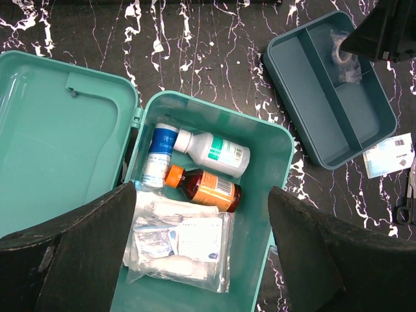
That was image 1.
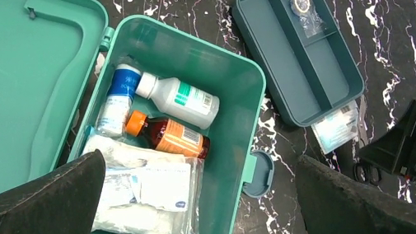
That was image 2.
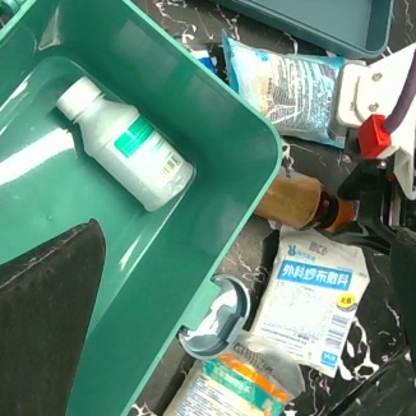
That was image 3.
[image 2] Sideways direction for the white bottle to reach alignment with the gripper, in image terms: right.
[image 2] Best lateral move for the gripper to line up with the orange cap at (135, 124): left.
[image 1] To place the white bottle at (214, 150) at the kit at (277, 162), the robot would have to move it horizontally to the right in the image.
